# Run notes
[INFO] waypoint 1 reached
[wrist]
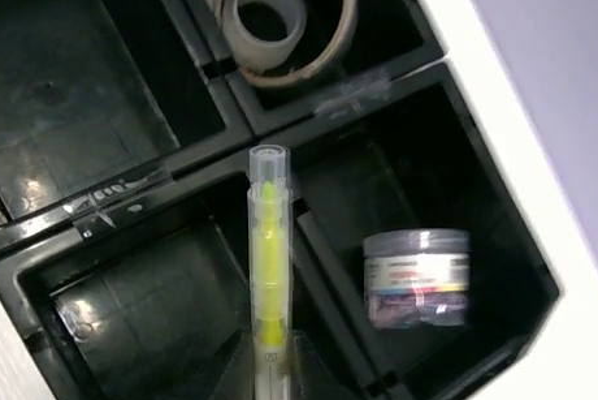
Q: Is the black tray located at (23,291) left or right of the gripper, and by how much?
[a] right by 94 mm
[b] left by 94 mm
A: [b]
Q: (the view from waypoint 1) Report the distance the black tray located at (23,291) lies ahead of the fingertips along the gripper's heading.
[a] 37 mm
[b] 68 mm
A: [a]
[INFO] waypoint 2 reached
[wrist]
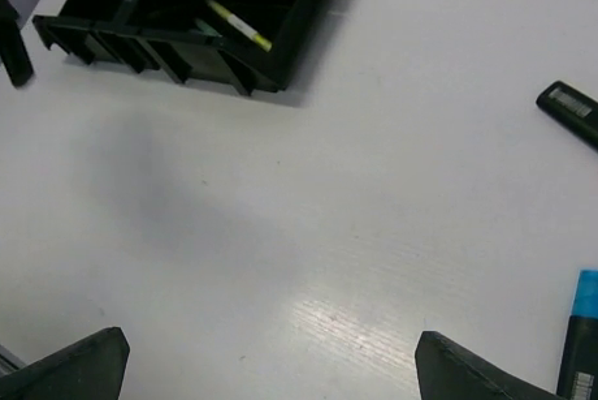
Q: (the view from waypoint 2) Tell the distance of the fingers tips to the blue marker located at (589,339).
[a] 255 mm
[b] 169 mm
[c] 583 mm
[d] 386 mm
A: [a]
